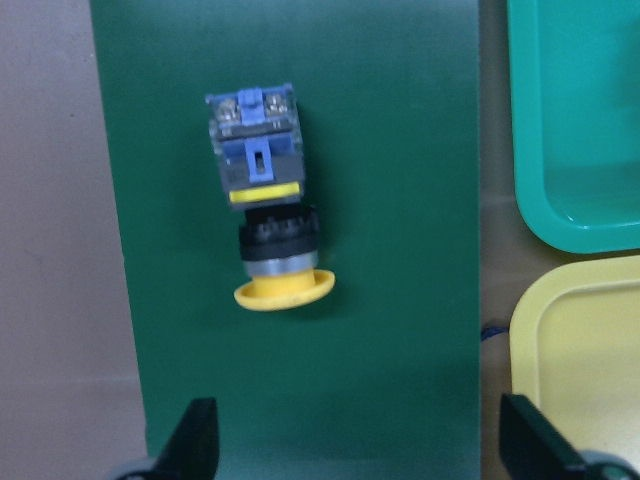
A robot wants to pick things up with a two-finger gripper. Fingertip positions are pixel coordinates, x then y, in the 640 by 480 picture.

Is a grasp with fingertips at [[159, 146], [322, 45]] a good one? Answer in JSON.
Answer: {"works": false, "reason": "slips"}

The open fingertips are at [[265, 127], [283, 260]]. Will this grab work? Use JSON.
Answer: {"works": false, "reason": "too_narrow"}

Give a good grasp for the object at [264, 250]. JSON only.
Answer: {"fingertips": [[209, 208], [340, 181]]}

